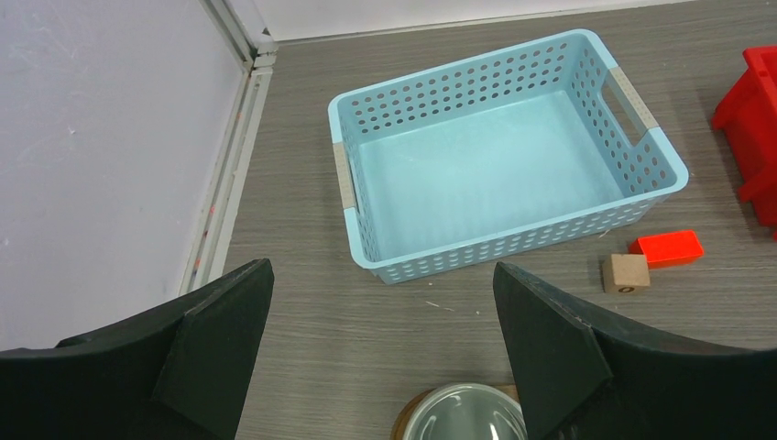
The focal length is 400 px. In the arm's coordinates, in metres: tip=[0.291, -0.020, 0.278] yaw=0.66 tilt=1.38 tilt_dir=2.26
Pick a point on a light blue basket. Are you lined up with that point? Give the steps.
Light blue basket: pixel (492, 167)
Spot straight below the gripper: (429, 371)
Gap right in the picture ≈ 0.084 m
Gap up in the picture ≈ 0.218 m
Picture right, in the arm's axes = (cos(yaw), sin(yaw)) = (cos(0.66), sin(0.66)) = (0.790, 0.613)
Picture up, in the arm's axes = (-sin(yaw), cos(yaw)) = (-0.613, 0.790)
Move = gap right × picture right + gap up × picture up = 0.084 × (0.790, 0.613) + 0.218 × (-0.613, 0.790) = (-0.067, 0.224) m
Goal = tip + move = (0.291, -0.020) + (-0.067, 0.224) = (0.224, 0.204) m
Distance to move = √((-0.067)² + 0.224²) = 0.234 m
Lined up (within 0.02 m)? 0.234 ≥ 0.02, so no
